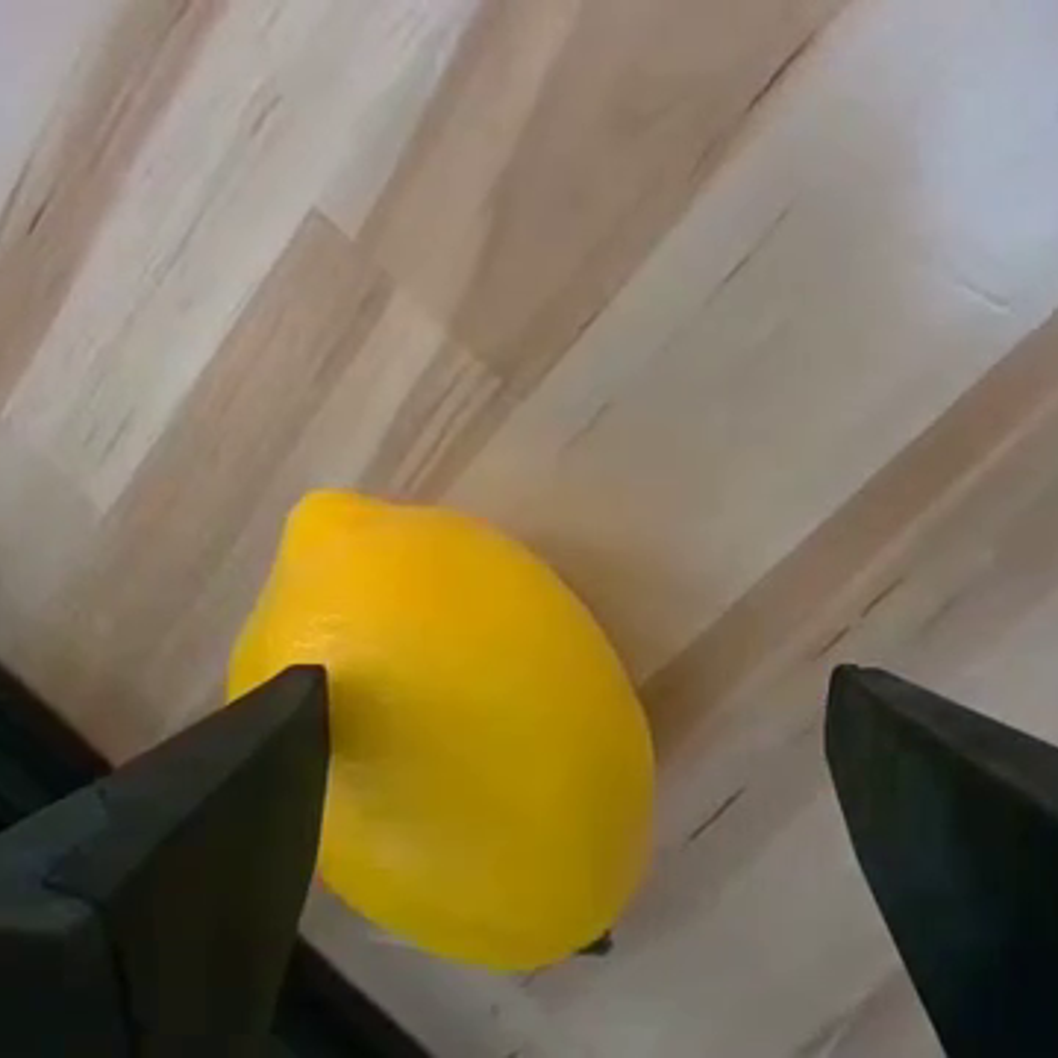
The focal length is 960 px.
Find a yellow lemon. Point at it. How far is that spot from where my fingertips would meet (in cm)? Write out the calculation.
Where the fingertips would meet: pixel (584, 704), depth ~ 11.0 cm
Yellow lemon: pixel (483, 847), depth ~ 11.7 cm
Ahead = object depth - fingertip depth = 11.7 - 11.0 = 0.7 cm
Right of the fingertips ~ -1.2 cm
Down from the fingertips ~ 1.9 cm
Distance = sqrt(ahead**2 + right**2 + down**2) = sqrt(0.7**2 + (-1.2)**2 + 1.9**2) = 2.4 cm
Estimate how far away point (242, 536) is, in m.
0.163
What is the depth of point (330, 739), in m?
0.114
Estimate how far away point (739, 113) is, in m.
0.122
